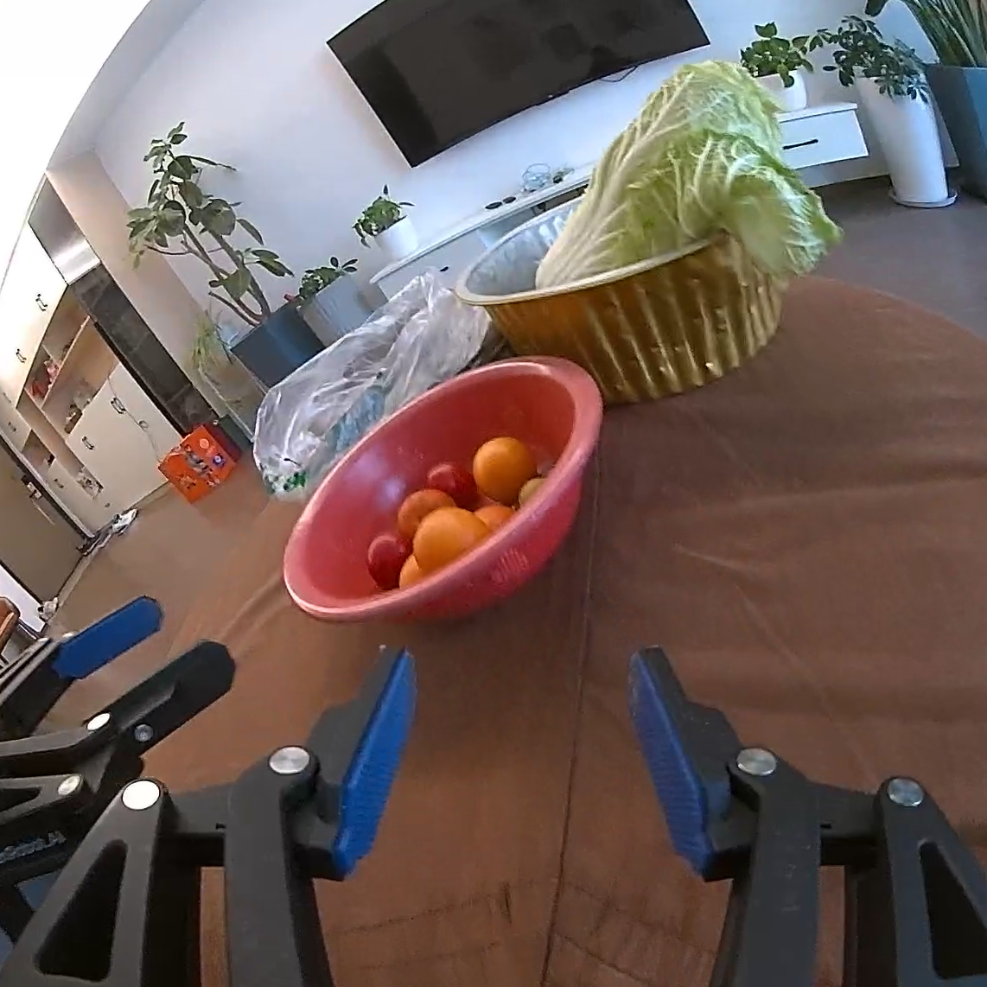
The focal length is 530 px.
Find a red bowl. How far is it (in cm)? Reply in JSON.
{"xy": [543, 403], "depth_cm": 29.9}
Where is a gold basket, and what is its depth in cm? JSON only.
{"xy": [663, 325], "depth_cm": 28.0}
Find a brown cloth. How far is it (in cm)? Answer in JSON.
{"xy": [869, 544], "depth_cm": 18.1}
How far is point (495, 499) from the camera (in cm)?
30.4
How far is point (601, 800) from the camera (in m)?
0.17
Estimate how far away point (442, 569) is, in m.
0.21
